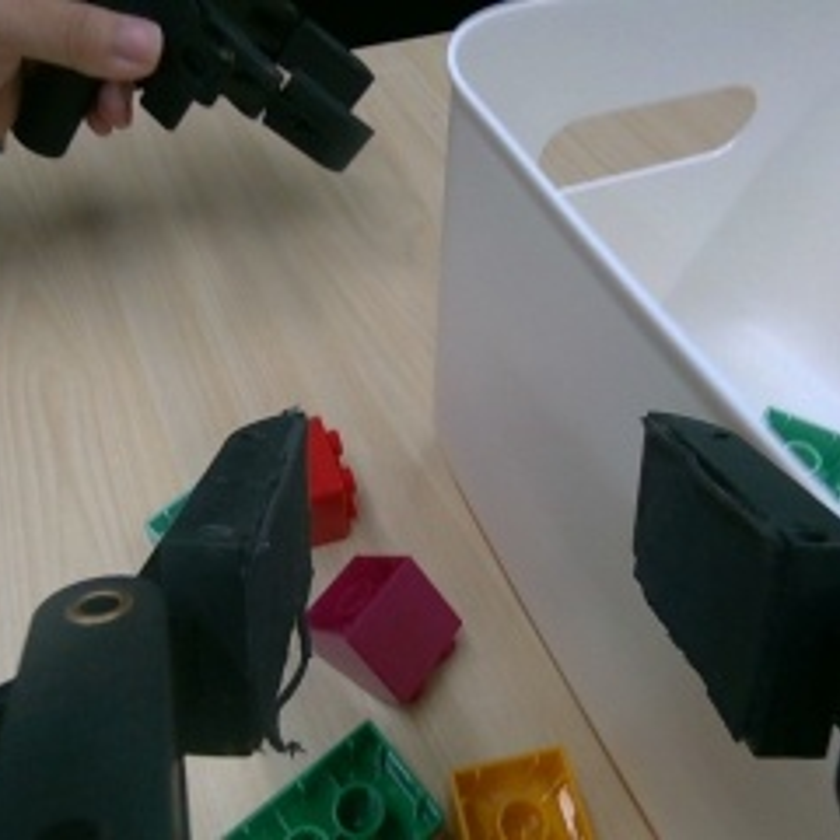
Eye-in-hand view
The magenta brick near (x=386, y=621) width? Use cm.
Approximately 4.3 cm.

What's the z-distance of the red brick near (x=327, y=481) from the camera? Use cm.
The red brick near (x=327, y=481) sits about 24.0 cm away.

